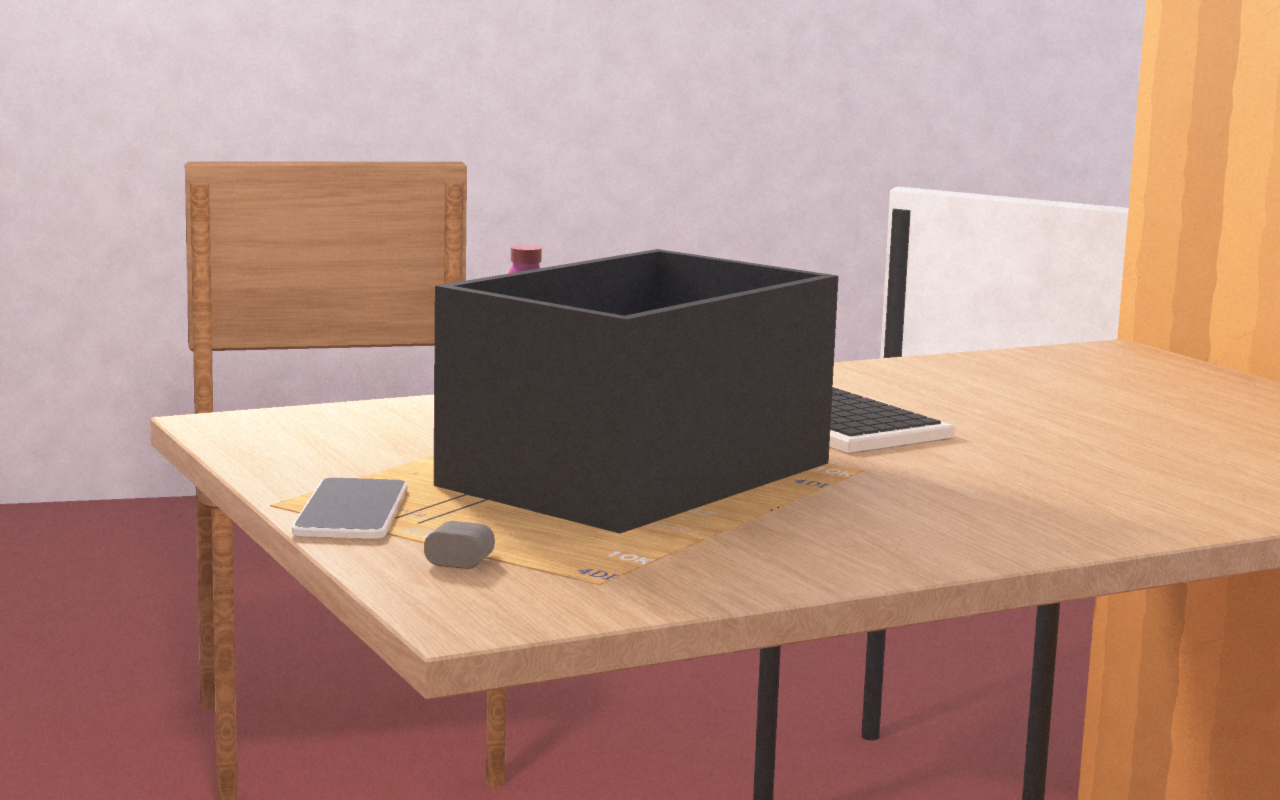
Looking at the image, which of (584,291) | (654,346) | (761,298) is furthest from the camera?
(584,291)

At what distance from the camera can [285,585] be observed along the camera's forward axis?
147.05 inches

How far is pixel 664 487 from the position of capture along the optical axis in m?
1.60

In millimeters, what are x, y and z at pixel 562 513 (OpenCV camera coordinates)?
(-62, 90, 1600)

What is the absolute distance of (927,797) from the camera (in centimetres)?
289.3

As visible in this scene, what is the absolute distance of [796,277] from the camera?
177.5 cm

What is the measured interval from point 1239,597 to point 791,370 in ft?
2.72

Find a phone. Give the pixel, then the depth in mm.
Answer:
[350,509], 1580 mm

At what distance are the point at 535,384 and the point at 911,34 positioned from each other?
3.09m

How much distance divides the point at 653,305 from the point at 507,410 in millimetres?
295

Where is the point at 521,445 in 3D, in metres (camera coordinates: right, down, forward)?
(-0.095, 0.037, 1.616)

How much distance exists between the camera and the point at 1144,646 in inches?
95.98

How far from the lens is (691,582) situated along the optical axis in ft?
4.78

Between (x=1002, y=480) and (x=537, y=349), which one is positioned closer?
(x=537, y=349)

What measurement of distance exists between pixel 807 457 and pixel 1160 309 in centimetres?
77.5

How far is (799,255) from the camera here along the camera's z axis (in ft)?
14.92

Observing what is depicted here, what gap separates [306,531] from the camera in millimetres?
1528
